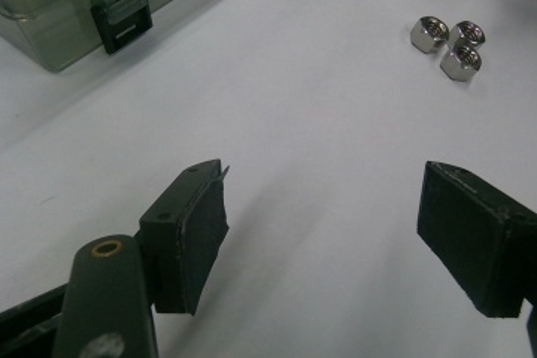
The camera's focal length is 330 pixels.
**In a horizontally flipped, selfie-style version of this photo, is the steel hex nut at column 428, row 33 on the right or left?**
left

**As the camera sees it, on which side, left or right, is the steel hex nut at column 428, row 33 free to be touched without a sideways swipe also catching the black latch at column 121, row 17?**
right

